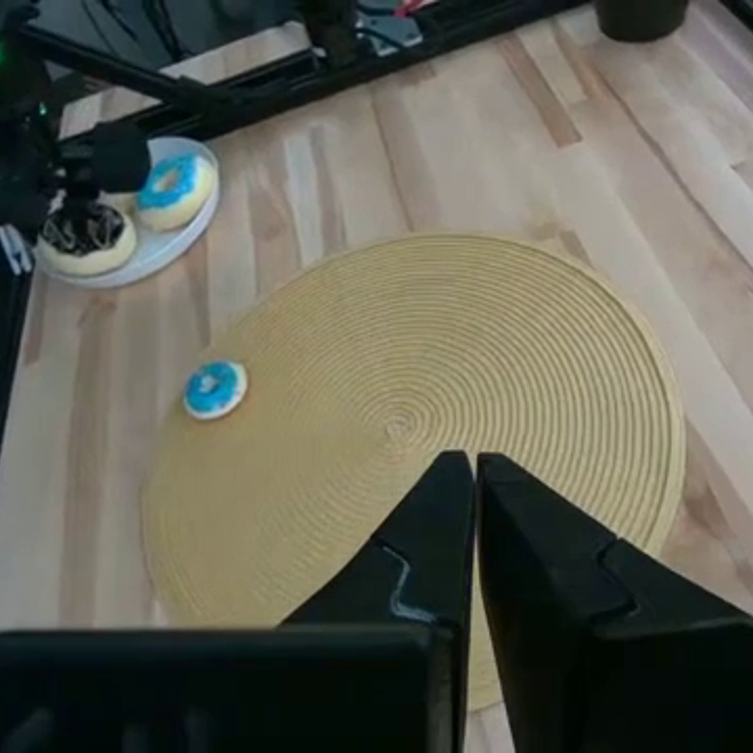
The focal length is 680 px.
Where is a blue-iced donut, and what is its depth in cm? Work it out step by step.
Position in the image: (178, 189)
Edge pixels: (155, 230), (195, 155)
Span in pixels = sqrt((195 - 155)^2 + (230 - 155)^2) = 85 px
Real span: about 8.3 cm
Depth = focal length * real span / span in pixels = 680 * 8.3 / 85 = 66.4 cm
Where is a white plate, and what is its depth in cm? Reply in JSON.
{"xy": [160, 249], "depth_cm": 62.1}
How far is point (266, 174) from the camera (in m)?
0.67
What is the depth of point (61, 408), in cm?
55.7
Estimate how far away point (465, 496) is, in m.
0.09
